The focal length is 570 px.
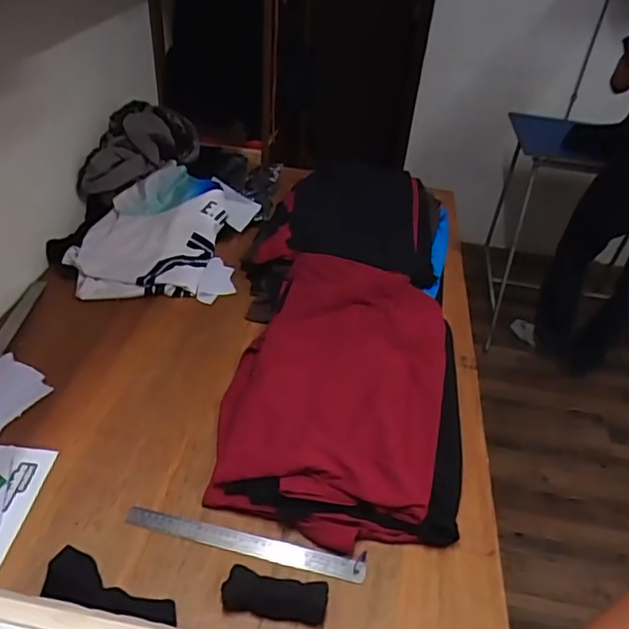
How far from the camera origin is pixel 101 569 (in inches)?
28.77

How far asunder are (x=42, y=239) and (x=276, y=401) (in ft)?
2.291

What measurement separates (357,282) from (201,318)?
311mm

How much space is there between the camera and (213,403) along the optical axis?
3.134 feet

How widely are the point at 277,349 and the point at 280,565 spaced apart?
38.0 cm

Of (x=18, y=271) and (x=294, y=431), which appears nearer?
(x=294, y=431)

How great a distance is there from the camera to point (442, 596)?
2.434 feet

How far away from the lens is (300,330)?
104.8 cm

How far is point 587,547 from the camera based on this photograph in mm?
1706

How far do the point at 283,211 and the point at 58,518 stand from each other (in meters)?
0.832

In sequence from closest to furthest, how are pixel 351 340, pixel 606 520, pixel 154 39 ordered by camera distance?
1. pixel 351 340
2. pixel 154 39
3. pixel 606 520

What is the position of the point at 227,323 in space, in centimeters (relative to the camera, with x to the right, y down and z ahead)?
(-16.9, 1.8, 111.2)

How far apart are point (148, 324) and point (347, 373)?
387 millimetres

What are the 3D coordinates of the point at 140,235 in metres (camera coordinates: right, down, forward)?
(-0.378, -0.172, 1.246)

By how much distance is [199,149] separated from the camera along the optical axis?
1.432 metres

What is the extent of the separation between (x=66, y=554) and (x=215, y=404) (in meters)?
0.321

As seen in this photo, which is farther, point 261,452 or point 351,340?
point 351,340

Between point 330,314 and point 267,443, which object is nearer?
point 267,443

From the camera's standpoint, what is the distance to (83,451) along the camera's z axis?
848 mm

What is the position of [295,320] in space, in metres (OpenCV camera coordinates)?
(-0.035, 0.010, 1.067)

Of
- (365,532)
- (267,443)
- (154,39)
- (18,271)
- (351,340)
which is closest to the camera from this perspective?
(365,532)

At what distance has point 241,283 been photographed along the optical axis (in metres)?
1.221

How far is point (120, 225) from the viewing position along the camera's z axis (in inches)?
48.48
